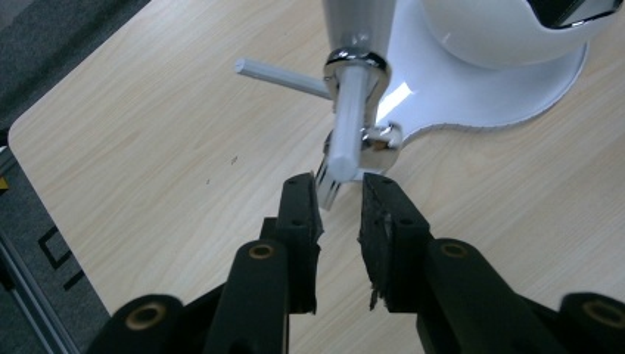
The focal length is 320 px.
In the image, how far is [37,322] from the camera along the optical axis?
3.586 ft

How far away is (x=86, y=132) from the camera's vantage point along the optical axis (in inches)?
13.66

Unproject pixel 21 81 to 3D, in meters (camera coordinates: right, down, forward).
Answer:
(-1.115, -0.365, 1.217)

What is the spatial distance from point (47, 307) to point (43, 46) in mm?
968

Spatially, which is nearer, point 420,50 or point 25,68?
point 420,50

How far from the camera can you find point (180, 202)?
31.9 centimetres

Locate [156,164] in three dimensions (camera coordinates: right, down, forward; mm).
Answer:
(-160, -13, 328)

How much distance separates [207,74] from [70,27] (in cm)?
129.1

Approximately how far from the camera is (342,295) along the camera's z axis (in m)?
0.281

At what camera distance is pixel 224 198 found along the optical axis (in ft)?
1.024

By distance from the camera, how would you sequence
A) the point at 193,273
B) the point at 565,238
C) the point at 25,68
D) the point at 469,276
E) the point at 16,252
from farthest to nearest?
the point at 25,68
the point at 16,252
the point at 193,273
the point at 565,238
the point at 469,276

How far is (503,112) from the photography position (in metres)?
0.266

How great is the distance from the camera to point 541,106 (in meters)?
0.262

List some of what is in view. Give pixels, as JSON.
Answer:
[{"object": "hanging metal ring", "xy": [355, 61]}]

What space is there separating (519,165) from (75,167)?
17.28 inches

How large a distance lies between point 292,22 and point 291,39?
0.018m

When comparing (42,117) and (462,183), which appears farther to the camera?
(42,117)

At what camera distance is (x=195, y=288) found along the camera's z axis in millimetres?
304
